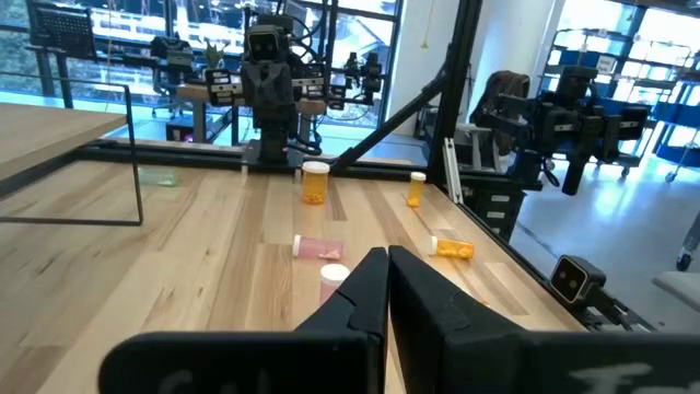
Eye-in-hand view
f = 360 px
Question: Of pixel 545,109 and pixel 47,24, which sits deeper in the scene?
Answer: Pixel 47,24

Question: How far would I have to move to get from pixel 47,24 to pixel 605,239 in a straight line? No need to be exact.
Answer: Approximately 17 feet

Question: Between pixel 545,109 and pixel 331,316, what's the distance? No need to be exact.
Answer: Approximately 3 feet

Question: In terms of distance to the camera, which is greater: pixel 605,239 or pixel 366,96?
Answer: Pixel 605,239

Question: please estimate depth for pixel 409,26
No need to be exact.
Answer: Approximately 15 feet

